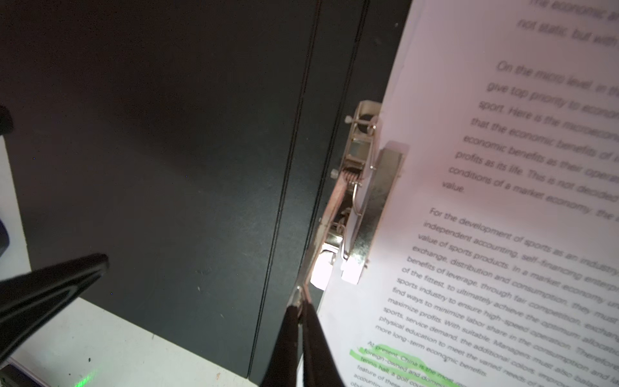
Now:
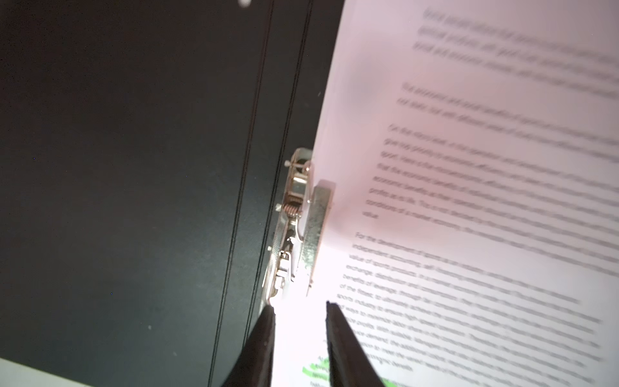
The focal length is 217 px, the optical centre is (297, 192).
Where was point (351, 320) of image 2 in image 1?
[412, 309]
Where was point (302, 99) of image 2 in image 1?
[372, 34]
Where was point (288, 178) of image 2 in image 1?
[349, 138]
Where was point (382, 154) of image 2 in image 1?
[481, 105]
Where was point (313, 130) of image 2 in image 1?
[384, 75]
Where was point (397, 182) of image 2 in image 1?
[497, 144]
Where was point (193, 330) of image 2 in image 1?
[238, 297]
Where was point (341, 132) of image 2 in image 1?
[424, 76]
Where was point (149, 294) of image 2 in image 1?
[197, 258]
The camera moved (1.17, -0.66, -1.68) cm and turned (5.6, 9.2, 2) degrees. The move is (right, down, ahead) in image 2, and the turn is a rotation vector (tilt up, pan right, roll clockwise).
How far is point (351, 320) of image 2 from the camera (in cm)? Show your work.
Same point in image 1: (412, 309)
Lens distortion: small, but non-square pixels can throw off triangulation
Depth by eye ≈ 13.7 cm
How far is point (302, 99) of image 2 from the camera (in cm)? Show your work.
Same point in image 1: (372, 34)
Lens distortion: small, but non-square pixels can throw off triangulation
Depth by eye ≈ 11.7 cm
